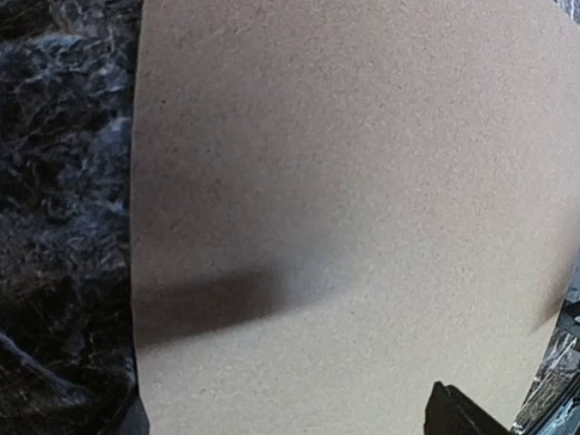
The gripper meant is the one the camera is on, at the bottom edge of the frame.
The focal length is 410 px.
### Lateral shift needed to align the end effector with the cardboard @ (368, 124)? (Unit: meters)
0.02 right

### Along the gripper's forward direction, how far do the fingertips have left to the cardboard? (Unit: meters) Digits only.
0.05

